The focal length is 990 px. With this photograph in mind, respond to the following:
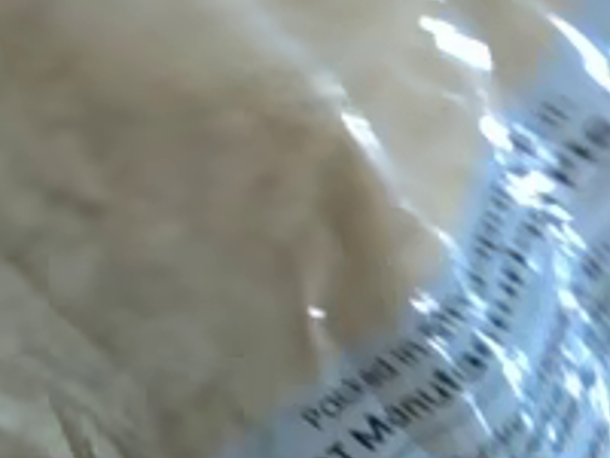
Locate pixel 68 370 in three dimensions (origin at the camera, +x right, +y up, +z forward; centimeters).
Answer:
(-2.5, -1.5, 10.2)

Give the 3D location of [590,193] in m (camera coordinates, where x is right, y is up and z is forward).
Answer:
(0.030, 0.004, 0.114)

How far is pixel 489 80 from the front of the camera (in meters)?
0.108

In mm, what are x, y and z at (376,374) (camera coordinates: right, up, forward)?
(7, -15, 109)

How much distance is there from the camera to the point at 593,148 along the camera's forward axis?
11.3 cm

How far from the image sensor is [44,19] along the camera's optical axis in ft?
0.307

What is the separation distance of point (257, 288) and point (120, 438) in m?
0.022

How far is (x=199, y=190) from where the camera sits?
101mm

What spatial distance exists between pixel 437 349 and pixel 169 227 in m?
0.032

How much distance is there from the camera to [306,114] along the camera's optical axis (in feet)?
0.333

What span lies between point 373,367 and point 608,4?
46 mm

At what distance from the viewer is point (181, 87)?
0.098m

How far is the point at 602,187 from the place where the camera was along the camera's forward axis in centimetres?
11.4

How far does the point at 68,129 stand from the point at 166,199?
0.012 m

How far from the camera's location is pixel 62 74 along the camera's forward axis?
9.5cm

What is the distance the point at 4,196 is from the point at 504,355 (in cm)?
5.6

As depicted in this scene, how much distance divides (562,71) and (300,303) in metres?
0.037

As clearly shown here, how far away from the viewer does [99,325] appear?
102mm
